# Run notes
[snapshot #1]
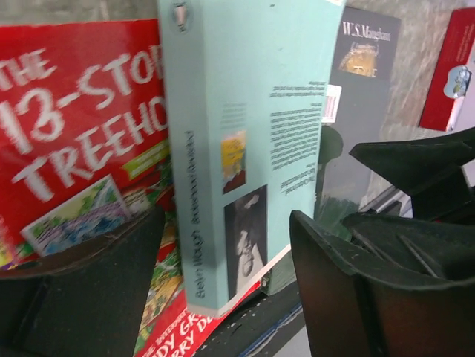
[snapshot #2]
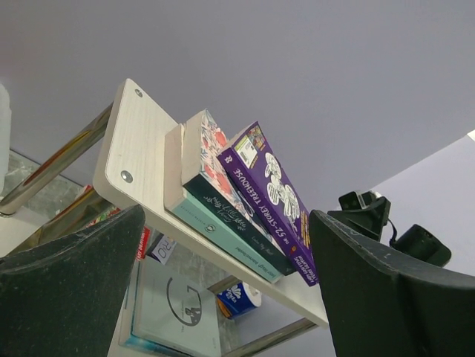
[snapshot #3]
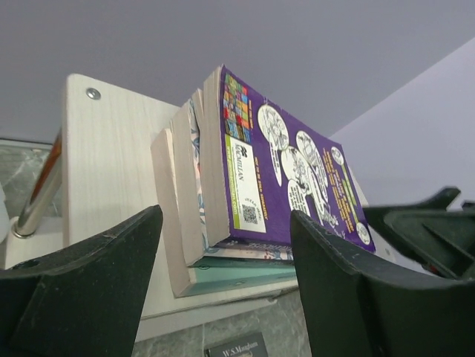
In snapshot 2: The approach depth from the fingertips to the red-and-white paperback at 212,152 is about 6 in.
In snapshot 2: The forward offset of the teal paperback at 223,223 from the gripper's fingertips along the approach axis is 3 in.
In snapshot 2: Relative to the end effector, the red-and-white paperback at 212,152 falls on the left.
